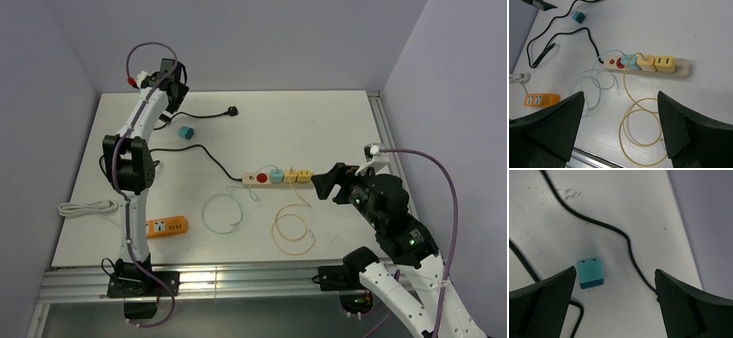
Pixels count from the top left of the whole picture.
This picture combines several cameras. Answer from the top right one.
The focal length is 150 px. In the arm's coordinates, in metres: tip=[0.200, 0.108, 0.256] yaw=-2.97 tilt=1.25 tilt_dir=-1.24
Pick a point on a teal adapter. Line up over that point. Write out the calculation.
Teal adapter: pixel (631, 62)
Where the gripper would land: (669, 115)
Offset right in the picture ≈ -0.067 m
Offset up in the picture ≈ 0.125 m
Picture right, in the arm's axes = (cos(yaw), sin(yaw)) = (cos(-2.97), sin(-2.97)) = (-0.985, -0.171)
Picture up, in the arm's axes = (-sin(yaw), cos(yaw)) = (0.171, -0.985)
Move = offset right × picture right + offset up × picture up = -0.067 × (-0.985, -0.171) + 0.125 × (0.171, -0.985) = (0.087, -0.112) m
New position = tip + move = (0.200, 0.108) + (0.087, -0.112) = (0.287, -0.004) m
Distance to move = √(0.087² + (-0.112)²) = 0.142 m
Lined up before the move (within 0.02 m)? 0.142 ≥ 0.02, so no
